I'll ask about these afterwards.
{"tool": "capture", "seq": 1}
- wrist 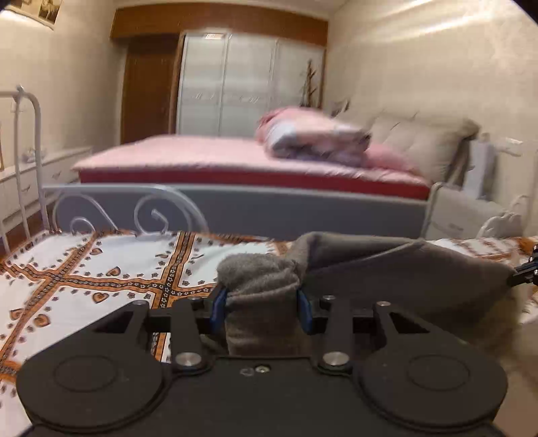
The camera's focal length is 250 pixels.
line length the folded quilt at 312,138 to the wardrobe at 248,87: 2.70 m
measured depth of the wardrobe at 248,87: 3.31 m
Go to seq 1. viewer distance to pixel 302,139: 1.20 m
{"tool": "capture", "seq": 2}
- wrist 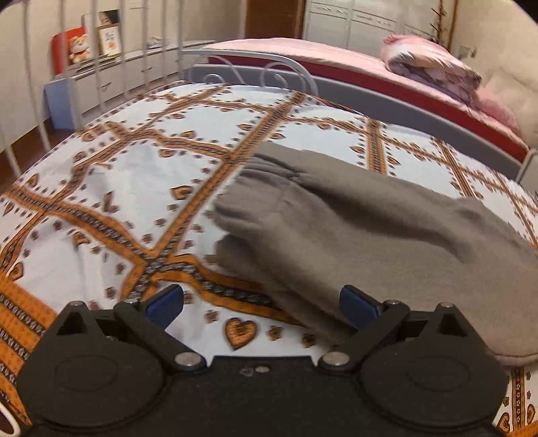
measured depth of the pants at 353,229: 0.21 m
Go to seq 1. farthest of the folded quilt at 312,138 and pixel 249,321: the folded quilt at 312,138
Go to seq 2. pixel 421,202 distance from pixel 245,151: 0.25 m
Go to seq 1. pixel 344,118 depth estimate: 2.45 m
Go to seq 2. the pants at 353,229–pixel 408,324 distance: 0.14 m
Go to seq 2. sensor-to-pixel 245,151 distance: 0.35 m
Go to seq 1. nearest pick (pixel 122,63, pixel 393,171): pixel 393,171
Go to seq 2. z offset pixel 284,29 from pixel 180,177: 2.70 m
